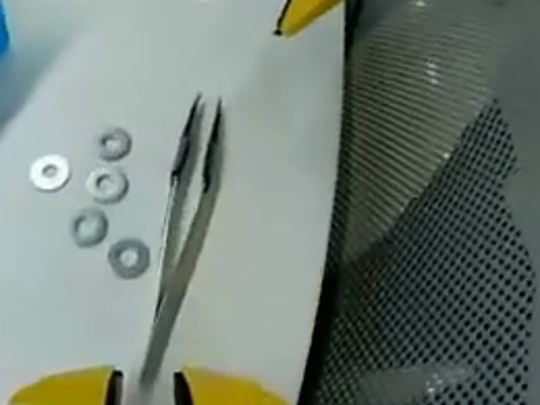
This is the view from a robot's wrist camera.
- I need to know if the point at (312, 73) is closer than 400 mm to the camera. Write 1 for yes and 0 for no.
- 1
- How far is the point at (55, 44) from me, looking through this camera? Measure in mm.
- 190 mm
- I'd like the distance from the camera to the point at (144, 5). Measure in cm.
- 22.0 cm
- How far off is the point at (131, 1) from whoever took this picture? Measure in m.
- 0.220 m
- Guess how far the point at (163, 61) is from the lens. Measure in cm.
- 20.1 cm
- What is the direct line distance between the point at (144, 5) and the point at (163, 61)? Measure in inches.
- 1.9 in
